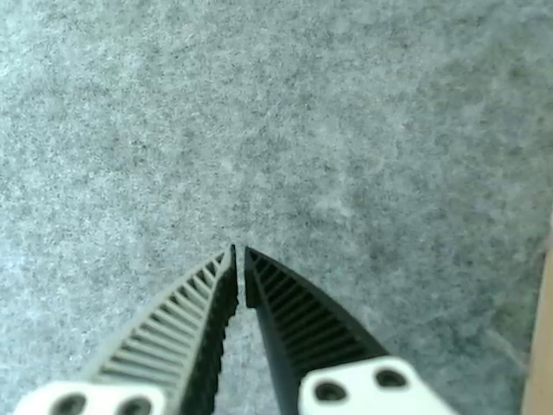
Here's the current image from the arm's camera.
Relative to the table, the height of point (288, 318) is 6.0 centimeters.
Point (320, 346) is 6.8 centimeters above the table.
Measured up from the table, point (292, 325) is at 6.2 centimeters.
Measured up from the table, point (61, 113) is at 0.0 centimeters.
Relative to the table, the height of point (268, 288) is 4.8 centimeters.
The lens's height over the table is 15.9 centimeters.
